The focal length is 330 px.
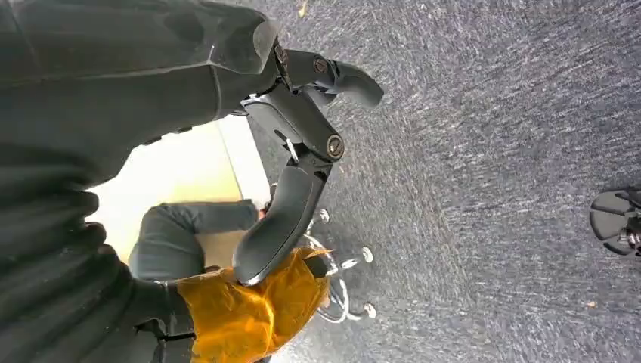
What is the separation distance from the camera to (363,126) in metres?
0.592

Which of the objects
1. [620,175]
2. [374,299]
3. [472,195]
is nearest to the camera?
[620,175]

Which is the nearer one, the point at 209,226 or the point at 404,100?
the point at 404,100

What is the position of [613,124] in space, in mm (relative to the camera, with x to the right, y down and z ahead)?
(290, -64, 329)

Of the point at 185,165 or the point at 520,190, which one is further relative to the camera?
the point at 185,165

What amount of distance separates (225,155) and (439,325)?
0.674 m

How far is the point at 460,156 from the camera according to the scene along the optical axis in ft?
1.535

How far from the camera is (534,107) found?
1.235 feet

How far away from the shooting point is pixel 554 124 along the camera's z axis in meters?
0.368

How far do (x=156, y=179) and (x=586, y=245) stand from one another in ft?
2.893

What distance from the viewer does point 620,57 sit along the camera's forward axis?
309 millimetres

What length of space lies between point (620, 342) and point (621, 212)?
0.174 m

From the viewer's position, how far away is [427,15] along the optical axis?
1.419ft

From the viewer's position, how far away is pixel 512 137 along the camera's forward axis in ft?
1.333

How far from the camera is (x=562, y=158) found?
1.222 feet

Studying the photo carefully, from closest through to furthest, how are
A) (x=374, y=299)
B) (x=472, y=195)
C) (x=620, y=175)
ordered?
(x=620, y=175) → (x=472, y=195) → (x=374, y=299)

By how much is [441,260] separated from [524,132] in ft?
0.854

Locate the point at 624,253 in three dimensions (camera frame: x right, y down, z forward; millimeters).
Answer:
(329, 74, 358)

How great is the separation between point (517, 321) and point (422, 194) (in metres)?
0.239

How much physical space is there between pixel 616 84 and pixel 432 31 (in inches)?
8.47

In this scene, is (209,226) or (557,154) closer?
(557,154)

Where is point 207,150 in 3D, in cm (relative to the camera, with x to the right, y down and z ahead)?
(-32.8, -9.9, 88.0)

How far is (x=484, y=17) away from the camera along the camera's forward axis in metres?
0.382
